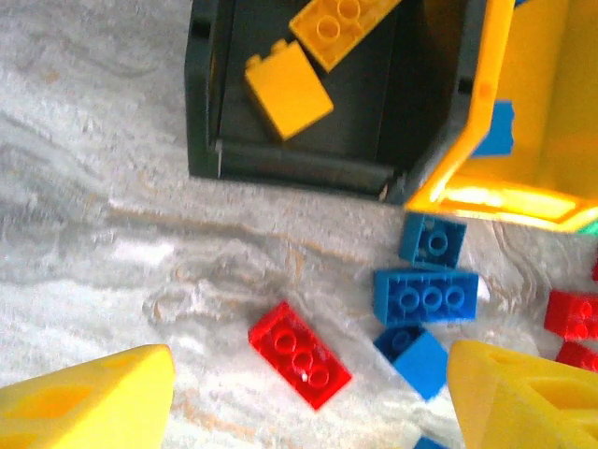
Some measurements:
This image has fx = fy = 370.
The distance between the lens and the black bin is 0.19 m.
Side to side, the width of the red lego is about 0.03 m.
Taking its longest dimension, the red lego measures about 0.07 m.
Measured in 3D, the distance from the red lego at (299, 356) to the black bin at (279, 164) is 0.12 m.
